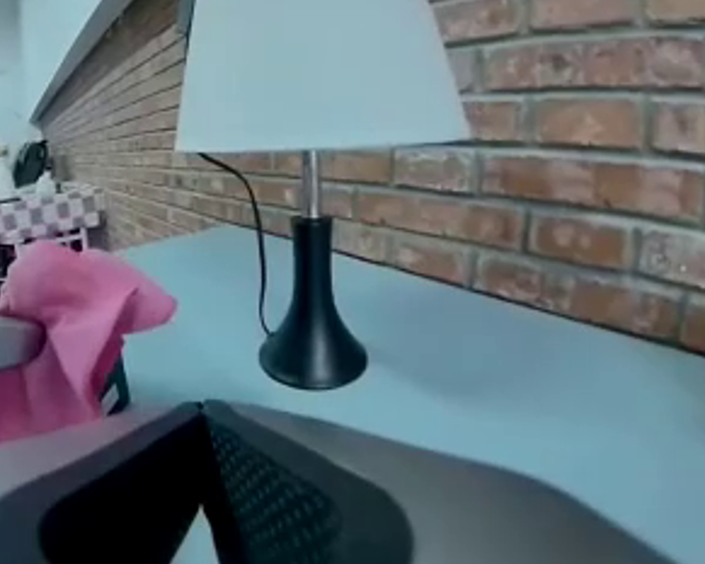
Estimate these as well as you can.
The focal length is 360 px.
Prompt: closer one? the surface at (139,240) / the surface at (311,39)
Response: surface at (311,39)

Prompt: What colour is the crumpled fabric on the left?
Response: Pink.

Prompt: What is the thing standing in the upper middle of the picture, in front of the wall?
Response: It is a table lamp.

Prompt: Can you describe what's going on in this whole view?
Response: A table lamp with a pale shade and a dark base stands on a light surface beside a brick wall. On the left there is a bunched-up pink cloth, with a checkered covering farther back. Gripper fingers show along the bottom edge.

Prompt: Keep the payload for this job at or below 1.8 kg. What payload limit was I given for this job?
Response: The payload limit is 1.8 kg.

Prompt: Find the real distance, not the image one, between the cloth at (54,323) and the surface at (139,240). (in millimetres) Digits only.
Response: 1242

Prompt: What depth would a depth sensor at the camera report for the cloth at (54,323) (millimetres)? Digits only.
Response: 159

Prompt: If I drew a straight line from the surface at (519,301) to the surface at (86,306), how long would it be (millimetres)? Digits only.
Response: 440

